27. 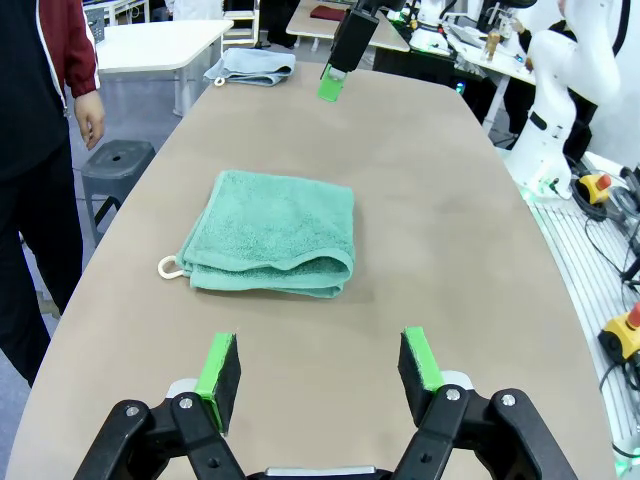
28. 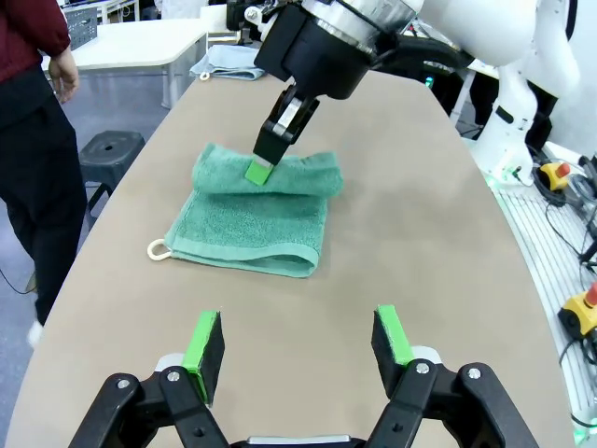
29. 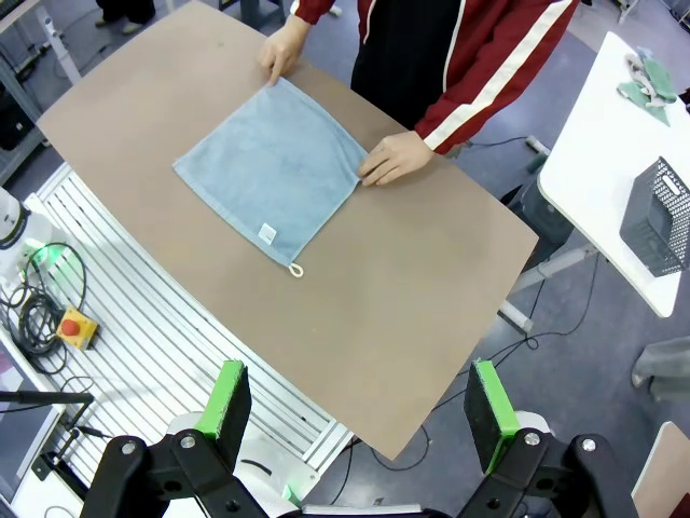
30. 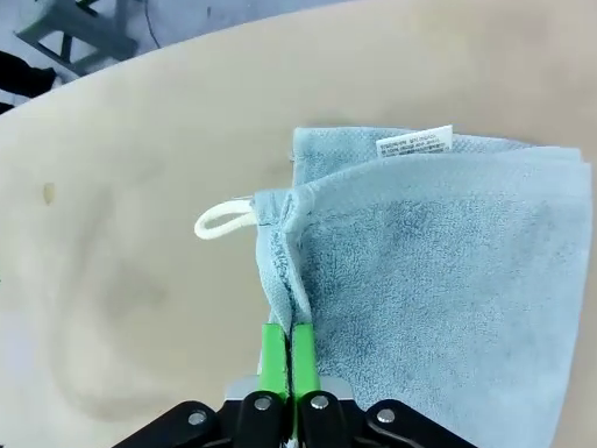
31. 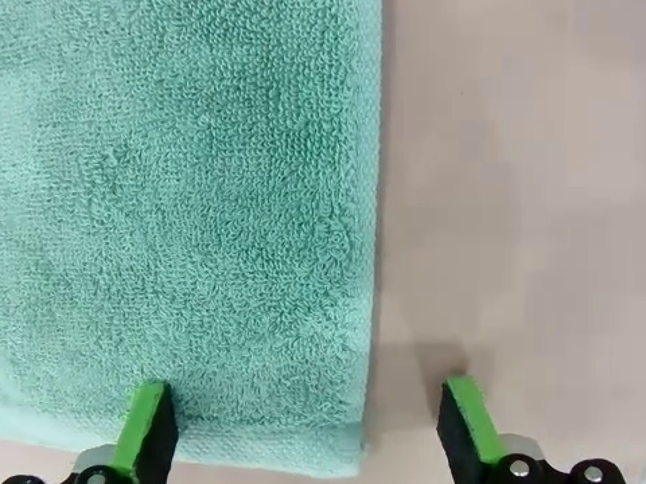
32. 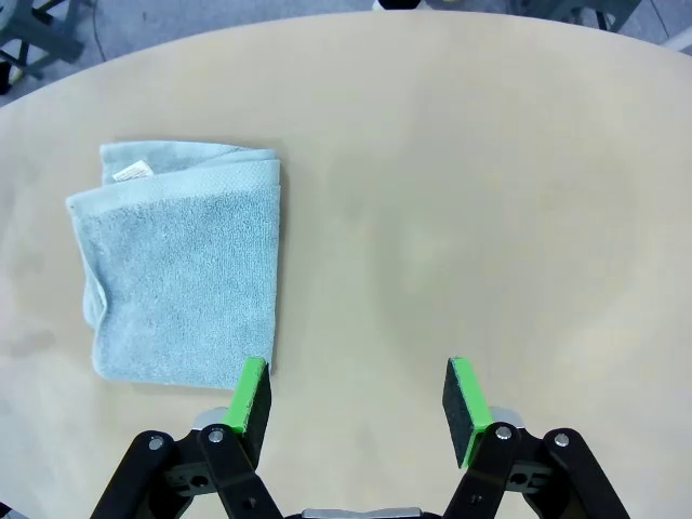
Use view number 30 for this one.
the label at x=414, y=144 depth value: 0.222 metres.
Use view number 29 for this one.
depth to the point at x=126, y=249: 0.845 metres.
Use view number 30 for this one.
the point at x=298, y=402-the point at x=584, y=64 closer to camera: The point at x=298, y=402.
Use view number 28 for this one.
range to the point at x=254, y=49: 0.818 metres.
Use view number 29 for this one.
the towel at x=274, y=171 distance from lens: 0.799 metres.
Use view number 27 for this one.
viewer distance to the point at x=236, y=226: 0.417 metres.
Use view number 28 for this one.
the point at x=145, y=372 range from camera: 0.269 metres.
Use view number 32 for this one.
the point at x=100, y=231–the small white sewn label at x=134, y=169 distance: 0.062 metres.
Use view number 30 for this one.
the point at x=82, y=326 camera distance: 0.314 metres.
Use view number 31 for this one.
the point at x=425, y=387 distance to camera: 0.143 metres.
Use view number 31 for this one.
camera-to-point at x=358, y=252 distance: 0.128 metres.
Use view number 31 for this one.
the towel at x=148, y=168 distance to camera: 0.119 metres.
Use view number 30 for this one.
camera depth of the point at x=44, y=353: 0.335 metres.
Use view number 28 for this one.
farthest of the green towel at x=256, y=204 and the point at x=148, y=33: The point at x=148, y=33.
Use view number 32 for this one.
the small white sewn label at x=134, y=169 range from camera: 0.293 metres.
